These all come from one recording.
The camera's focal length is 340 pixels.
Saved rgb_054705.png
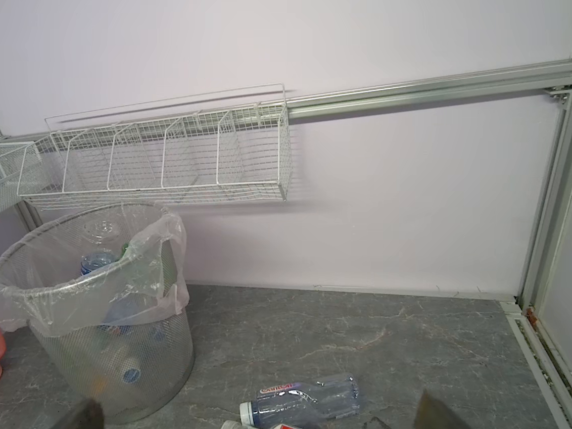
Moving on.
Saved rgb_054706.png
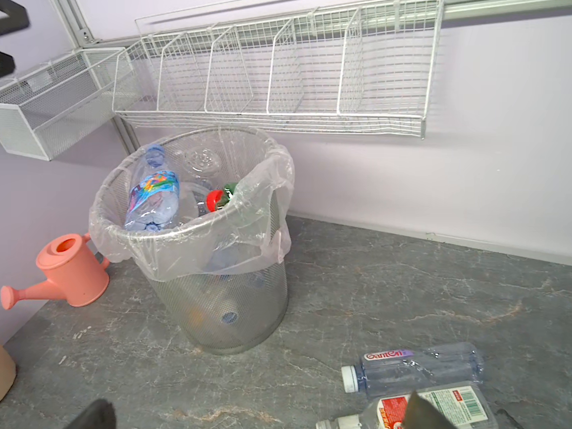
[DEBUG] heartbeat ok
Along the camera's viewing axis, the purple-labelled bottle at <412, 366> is 46.6 centimeters out.
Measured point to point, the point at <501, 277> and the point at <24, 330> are 93.5 centimeters apart.
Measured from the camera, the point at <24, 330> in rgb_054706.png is 67.6 centimeters away.
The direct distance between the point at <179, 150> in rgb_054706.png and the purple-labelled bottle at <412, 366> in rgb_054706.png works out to 47.3 centimeters.
